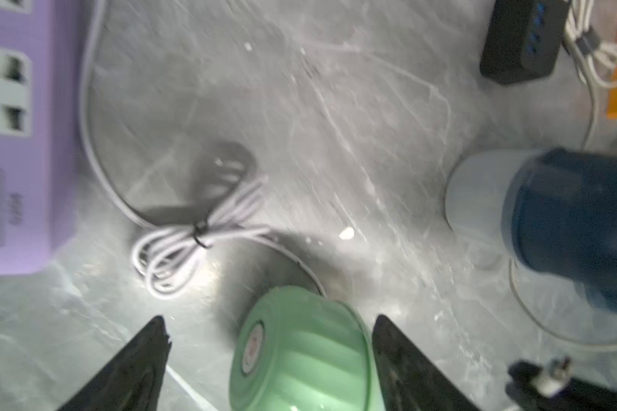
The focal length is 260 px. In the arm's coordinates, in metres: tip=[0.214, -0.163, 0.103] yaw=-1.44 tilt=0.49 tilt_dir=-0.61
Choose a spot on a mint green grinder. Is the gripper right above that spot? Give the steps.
Mint green grinder: pixel (303, 365)
Where the gripper would land: (230, 244)
Error right in the picture ≈ 0.019 m
Error up in the picture ≈ -0.032 m
Picture right, in the arm's axes = (cos(yaw), sin(yaw)) = (cos(-1.44), sin(-1.44)) = (0.130, -0.991)
Picture up, in the arm's axes = (-sin(yaw), cos(yaw)) = (0.991, 0.130)
Move = error right × picture right + error up × picture up = 0.019 × (0.130, -0.991) + (-0.032) × (0.991, 0.130) = (-0.029, -0.023) m
New position = tip + move = (0.214, -0.163) + (-0.029, -0.023) = (0.185, -0.186) m
Length of the move = √((-0.029)² + (-0.023)²) = 0.037 m
Lined up (within 0.02 m)? 0.037 ≥ 0.02, so no
